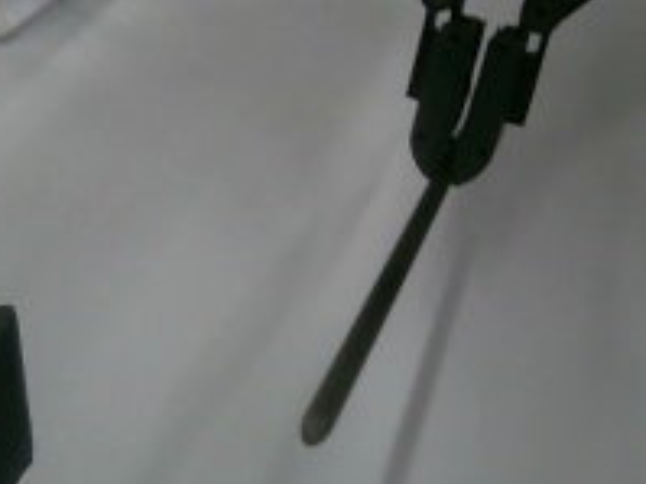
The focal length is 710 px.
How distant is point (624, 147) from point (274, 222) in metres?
0.145

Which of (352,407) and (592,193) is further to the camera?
(592,193)

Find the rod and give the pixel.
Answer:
[378, 313]

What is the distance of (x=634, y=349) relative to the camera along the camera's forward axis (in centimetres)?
22.4

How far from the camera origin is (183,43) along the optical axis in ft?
1.004

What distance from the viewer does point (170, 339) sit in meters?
0.212

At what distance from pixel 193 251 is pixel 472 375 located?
0.098 meters

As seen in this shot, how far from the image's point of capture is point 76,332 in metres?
0.210

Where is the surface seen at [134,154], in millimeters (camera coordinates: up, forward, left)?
(32, 261, 71)

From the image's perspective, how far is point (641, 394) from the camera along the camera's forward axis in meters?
0.214

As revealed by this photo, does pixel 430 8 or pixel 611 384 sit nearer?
pixel 430 8

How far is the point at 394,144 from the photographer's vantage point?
278 millimetres

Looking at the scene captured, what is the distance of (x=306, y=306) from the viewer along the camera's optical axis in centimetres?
22.5

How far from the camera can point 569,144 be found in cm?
28.6

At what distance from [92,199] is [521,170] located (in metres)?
0.160

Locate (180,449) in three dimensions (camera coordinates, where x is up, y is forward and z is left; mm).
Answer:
(-58, 190, 40)

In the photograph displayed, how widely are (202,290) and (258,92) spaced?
0.101 metres

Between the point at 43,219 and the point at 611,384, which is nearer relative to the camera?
the point at 611,384
